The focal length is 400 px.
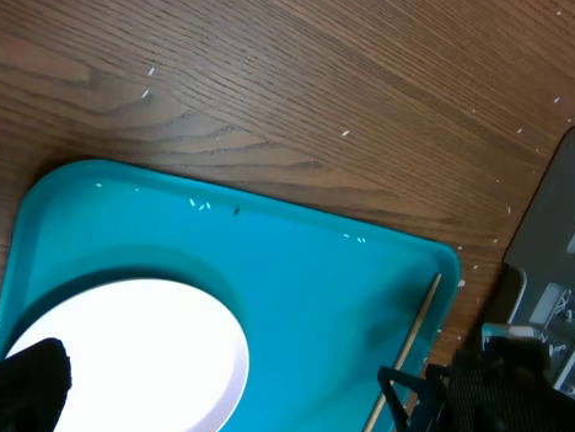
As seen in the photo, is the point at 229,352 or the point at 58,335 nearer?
the point at 58,335

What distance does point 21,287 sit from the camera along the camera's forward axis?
0.25m

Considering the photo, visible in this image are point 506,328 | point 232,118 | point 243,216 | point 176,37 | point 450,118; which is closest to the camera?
point 176,37

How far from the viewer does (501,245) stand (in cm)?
47.0

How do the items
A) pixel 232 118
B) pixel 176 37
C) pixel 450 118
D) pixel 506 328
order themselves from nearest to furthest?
1. pixel 176 37
2. pixel 232 118
3. pixel 506 328
4. pixel 450 118

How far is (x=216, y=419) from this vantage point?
34.1 centimetres

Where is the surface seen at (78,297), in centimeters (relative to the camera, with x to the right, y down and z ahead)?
(-14.3, 5.5, 26.1)

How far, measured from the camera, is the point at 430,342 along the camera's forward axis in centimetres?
44.5

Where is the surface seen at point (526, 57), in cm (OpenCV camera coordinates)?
(22.8, -15.2, 39.5)

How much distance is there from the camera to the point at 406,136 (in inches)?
14.23

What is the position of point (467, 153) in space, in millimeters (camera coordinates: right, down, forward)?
(175, -61, 401)

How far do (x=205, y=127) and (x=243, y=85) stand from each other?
0.04 metres

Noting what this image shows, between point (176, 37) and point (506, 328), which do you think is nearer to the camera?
point (176, 37)

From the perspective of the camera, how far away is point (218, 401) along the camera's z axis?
0.34 metres

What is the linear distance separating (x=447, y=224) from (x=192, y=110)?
285mm

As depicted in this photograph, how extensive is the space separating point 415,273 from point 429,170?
10.8 cm

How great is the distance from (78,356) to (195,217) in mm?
132

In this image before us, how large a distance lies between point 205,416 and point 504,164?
0.38 m

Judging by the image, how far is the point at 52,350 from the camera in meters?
0.09

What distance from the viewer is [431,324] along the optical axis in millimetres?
443

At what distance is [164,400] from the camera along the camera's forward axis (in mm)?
322

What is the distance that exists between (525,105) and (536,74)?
3.0cm
